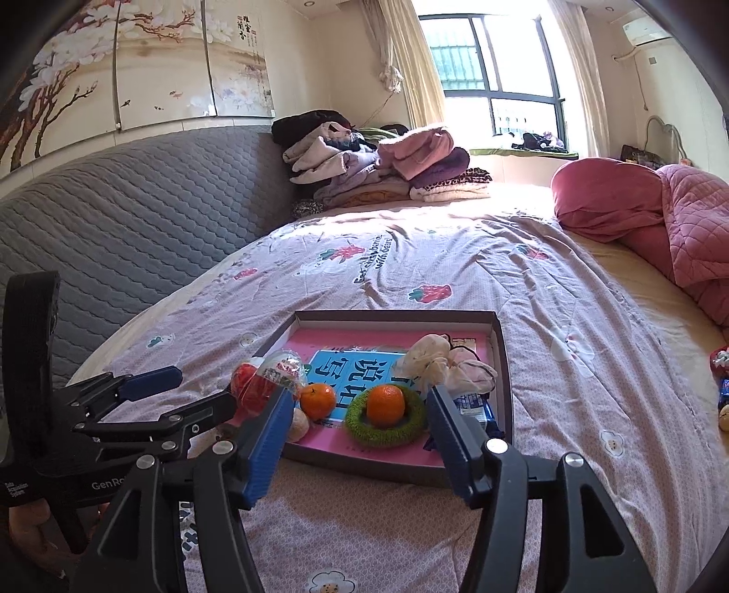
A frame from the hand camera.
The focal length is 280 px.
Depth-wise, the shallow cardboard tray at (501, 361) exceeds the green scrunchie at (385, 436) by 5.2 centimetres.
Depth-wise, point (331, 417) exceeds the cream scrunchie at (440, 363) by 4.6 centimetres.
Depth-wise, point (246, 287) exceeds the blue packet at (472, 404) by 39.3 centimetres.
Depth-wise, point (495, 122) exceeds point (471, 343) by 206.0 centimetres.
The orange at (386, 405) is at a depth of 24.0 centimetres.
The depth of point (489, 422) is 20.2 centimetres.
